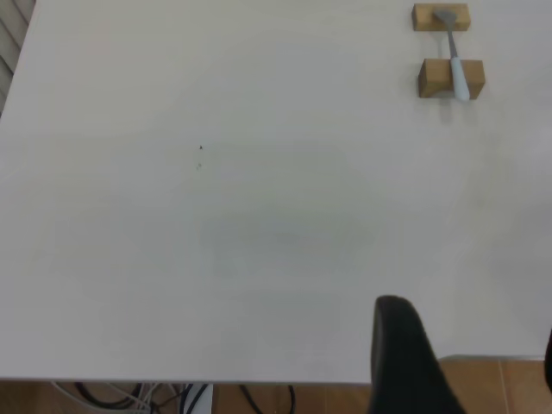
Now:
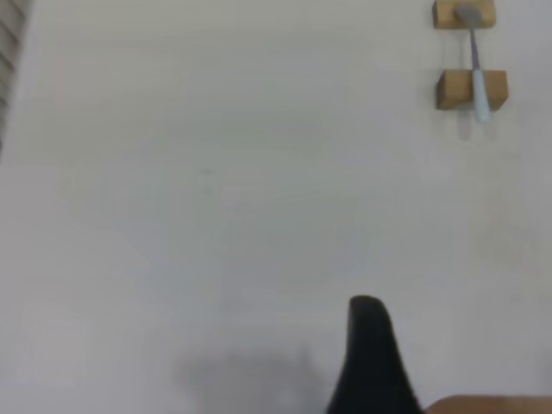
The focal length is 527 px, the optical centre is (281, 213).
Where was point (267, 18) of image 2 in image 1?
[258, 21]
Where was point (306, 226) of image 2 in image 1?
[295, 200]
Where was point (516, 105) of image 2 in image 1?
[493, 94]
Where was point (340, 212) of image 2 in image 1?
[328, 187]
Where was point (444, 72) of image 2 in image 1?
[424, 61]
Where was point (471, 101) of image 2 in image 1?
[451, 86]
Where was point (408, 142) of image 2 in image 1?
[392, 126]
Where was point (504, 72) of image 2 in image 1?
[480, 62]
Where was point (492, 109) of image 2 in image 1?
[471, 94]
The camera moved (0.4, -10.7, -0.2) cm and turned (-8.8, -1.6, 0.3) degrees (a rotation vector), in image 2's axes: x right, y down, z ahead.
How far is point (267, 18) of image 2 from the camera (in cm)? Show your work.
Same point in image 1: (258, 21)
Lens distortion: small
Corrected for the turn = (258, 21) rotated by (8.8, 1.6, -0.3) degrees = (270, -77)
Parallax in y = -77 − 18 = -95 px
Pixels from centre = -77 − 213 = -290 px
Depth = (focal length × move down − pixels from centre × move ahead) ÷ parallax = (527 × (-10.7) − (-290) × (-0.2)) ÷ (-95) = (-5638.9 − 58) ÷ (-95) = -5696.9 ÷ (-95) = 60.0 cm
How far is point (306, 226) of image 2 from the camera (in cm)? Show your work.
Same point in image 1: (295, 200)
Lens distortion: small
Corrected for the turn = (295, 200) rotated by (8.8, 1.6, -0.3) degrees = (310, 118)
Parallax in y = 118 − 226 = -108 px
Pixels from centre = 118 − 213 = -95 px
Depth = (focal length × move down − pixels from centre × move ahead) ÷ parallax = (527 × (-10.7) − (-95) × (-0.2)) ÷ (-108) = (-5638.9 − 19) ÷ (-108) = -5657.9 ÷ (-108) = 52.4 cm
